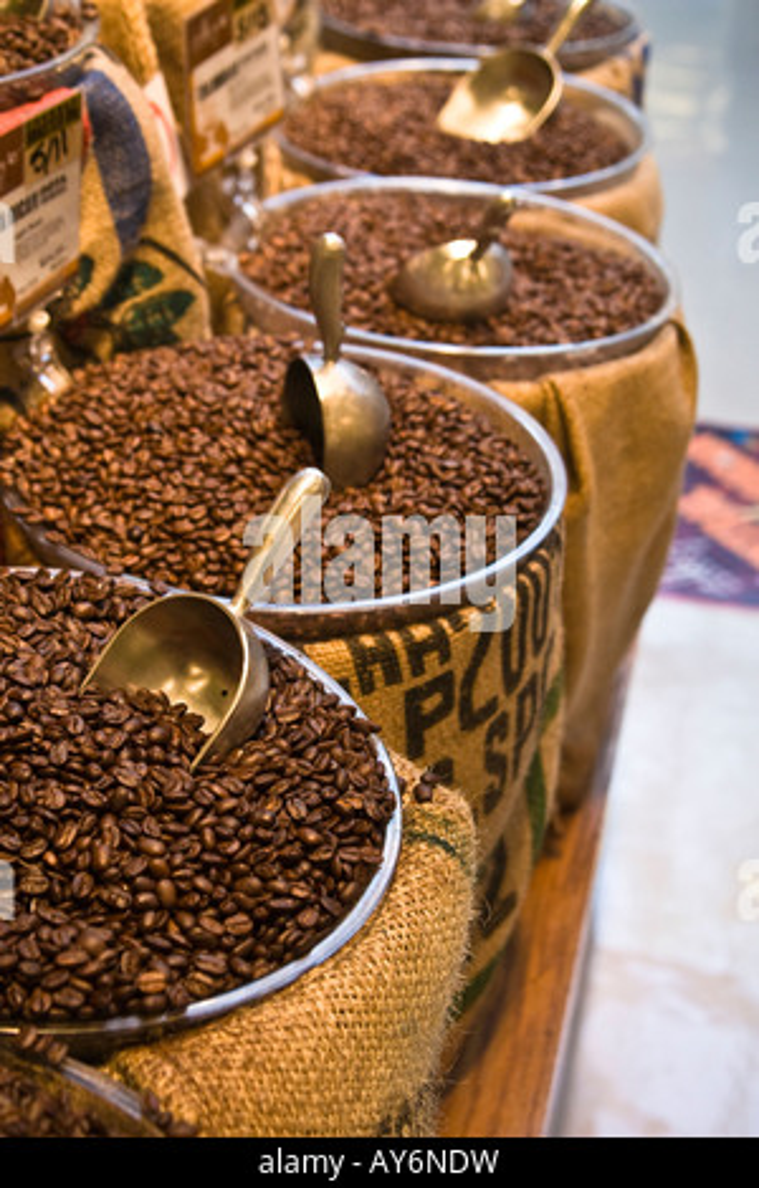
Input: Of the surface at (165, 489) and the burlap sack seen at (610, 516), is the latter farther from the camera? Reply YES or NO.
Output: YES
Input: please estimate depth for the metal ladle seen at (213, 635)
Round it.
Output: 1.4 m
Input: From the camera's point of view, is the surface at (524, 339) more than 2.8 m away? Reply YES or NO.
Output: NO
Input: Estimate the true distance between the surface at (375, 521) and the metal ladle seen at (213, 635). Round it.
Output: 0.2 m
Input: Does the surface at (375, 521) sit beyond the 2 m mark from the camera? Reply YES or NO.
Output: NO
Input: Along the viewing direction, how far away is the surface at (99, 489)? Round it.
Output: 1.6 m
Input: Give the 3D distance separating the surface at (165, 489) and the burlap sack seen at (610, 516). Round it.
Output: 0.5 m
